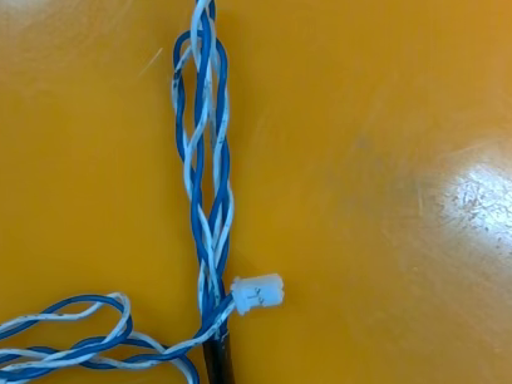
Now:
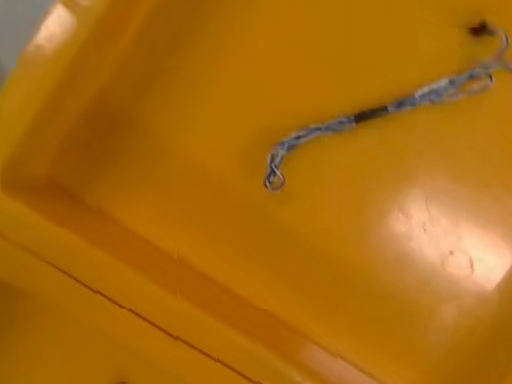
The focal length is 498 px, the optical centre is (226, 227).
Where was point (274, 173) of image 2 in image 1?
out of view
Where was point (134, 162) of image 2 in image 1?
out of view
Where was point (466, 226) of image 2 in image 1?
out of view
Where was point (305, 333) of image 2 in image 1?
out of view
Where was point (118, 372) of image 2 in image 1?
out of view
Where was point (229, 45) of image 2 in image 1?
out of view
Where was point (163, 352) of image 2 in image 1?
out of view
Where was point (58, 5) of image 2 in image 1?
out of view
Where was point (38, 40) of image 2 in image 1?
out of view
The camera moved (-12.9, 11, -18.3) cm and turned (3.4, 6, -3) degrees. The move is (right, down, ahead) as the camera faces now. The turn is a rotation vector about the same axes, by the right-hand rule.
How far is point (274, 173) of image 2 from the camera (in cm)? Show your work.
Same point in image 1: out of view, so can't triangulate
Depth ~ 27.4 cm
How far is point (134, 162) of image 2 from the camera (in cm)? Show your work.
Same point in image 1: out of view, so can't triangulate
Depth ~ 26.5 cm
